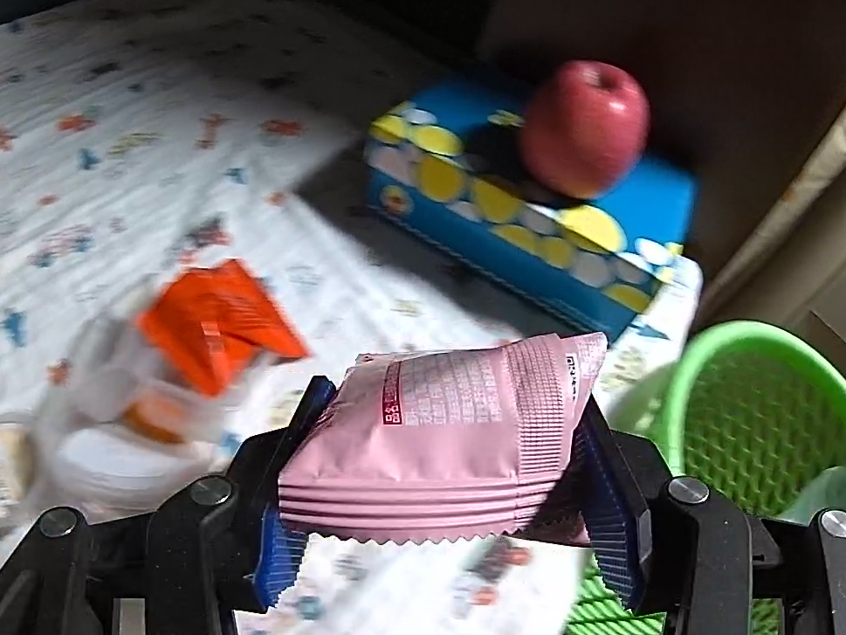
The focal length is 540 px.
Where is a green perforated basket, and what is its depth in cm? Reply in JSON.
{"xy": [753, 415], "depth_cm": 40.6}
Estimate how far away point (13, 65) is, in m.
0.423
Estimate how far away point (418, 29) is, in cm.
65.2
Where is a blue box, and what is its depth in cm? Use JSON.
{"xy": [447, 178], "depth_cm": 35.2}
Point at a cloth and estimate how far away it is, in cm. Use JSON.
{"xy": [132, 134], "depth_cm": 40.9}
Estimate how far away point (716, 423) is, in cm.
42.8
